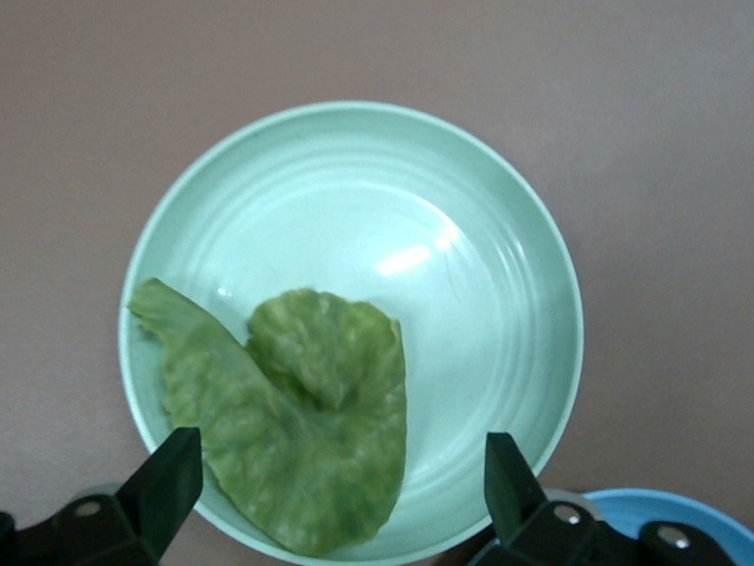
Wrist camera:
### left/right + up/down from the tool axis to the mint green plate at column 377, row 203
Right by 12 millimeters; up by 90 millimeters.

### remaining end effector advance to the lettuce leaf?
About 56 millimeters.

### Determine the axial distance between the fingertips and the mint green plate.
About 92 millimeters.

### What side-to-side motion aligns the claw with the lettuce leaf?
Left by 24 millimeters.

